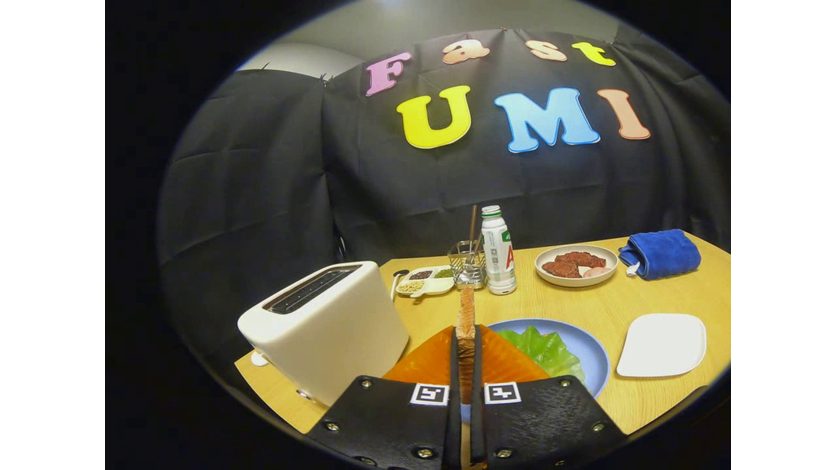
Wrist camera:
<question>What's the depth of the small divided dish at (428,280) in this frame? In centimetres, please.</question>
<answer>The small divided dish at (428,280) sits about 54.1 cm away.</answer>
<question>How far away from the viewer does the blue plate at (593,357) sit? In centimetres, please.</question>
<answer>14.6 cm.</answer>
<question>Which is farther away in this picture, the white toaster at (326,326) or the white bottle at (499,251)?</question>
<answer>It's the white bottle.</answer>
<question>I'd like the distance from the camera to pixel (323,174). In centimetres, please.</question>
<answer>Pixel (323,174) sits about 97.9 cm away.</answer>
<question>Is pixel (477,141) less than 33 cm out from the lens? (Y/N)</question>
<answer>N</answer>
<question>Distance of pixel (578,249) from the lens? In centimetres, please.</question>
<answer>The depth is 46.1 cm.</answer>
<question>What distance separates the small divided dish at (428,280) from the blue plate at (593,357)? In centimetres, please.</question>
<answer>Straight line: 43.3 cm.</answer>
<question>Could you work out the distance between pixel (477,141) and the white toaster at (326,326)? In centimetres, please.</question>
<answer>About 78.7 cm, straight-line.</answer>
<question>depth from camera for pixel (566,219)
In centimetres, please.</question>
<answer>62.1 cm or so.</answer>
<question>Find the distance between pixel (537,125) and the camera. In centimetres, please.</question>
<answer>The camera is 59.3 cm from pixel (537,125).</answer>
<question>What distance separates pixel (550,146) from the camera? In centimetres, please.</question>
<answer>Somewhere near 59.2 cm.</answer>
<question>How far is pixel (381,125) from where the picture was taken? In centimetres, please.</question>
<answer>The camera is 83.8 cm from pixel (381,125).</answer>
